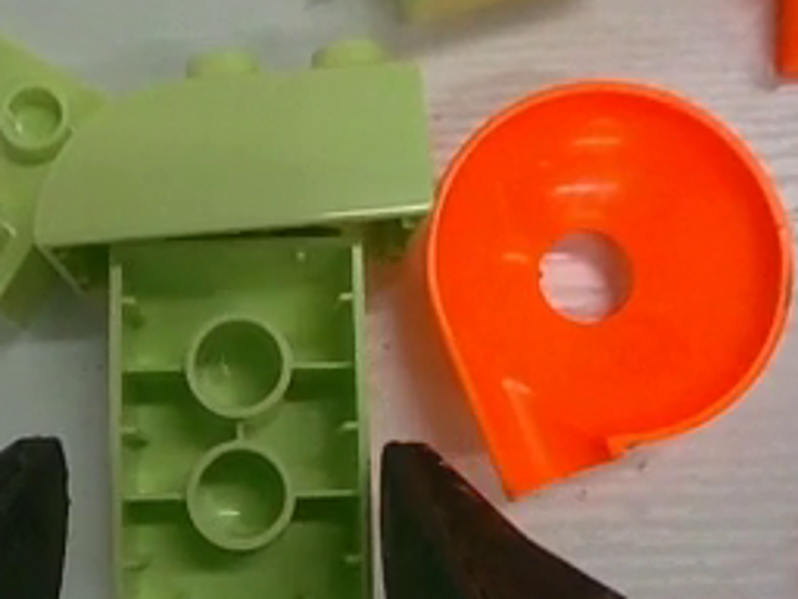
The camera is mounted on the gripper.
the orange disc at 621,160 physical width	2 inches
